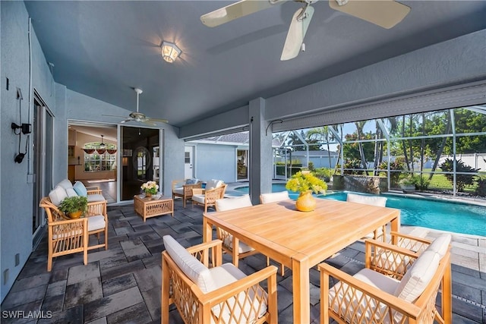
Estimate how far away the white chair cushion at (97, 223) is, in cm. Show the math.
Opposite edges: (88, 223), (105, 223)
Real span: about 24.3 cm
Span in pixels = 105 - 88 = 17 px
Focal length: about 190 px
Distance from the camera = focal length * real span / span in pixels = 190 * 24.3 / 17 = 271.6 cm
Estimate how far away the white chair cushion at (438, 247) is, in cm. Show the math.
Opposite edges: (450, 234), (439, 256)
Real span: about 14.4 cm
Span in pixels = sqrt((450 - 439)^2 + (256 - 234)^2) = 25 px
Distance from the camera = focal length * real span / span in pixels = 190 * 14.4 / 25 = 109.4 cm
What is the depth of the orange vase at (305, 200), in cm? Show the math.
Opposite edges: (305, 191), (305, 212)
Real span: about 21.8 cm
Span in pixels = 212 - 191 = 21 px
Distance from the camera = focal length * real span / span in pixels = 190 * 21.8 / 21 = 197.2 cm
